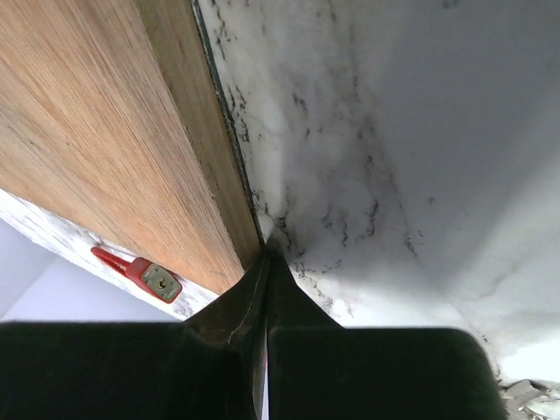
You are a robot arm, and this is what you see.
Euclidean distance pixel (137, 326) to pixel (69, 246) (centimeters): 46.5
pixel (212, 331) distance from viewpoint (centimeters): 7.1
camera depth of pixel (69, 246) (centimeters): 43.1
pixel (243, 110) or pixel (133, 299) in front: pixel (243, 110)
